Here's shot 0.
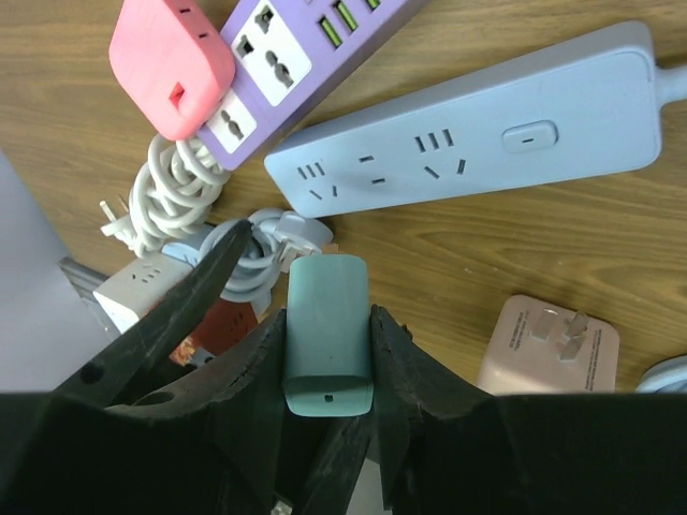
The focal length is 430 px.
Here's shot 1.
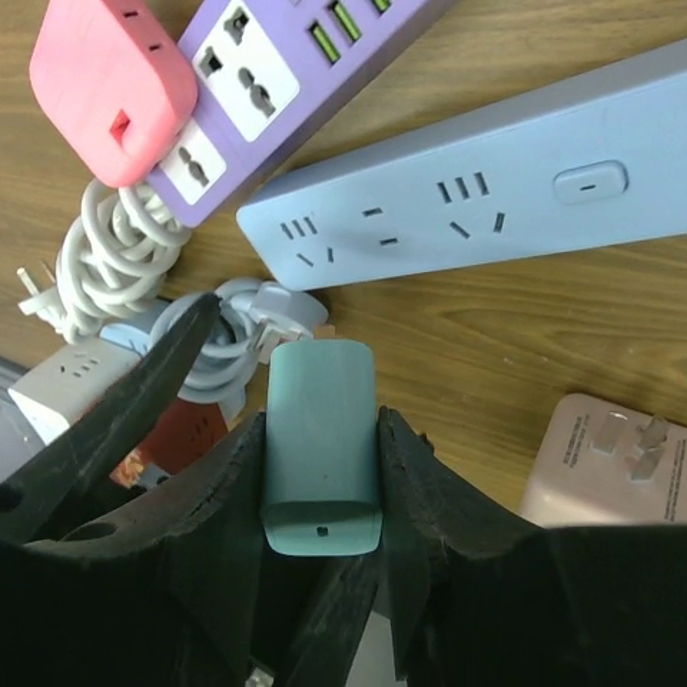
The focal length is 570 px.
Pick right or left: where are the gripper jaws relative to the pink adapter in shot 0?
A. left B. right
B

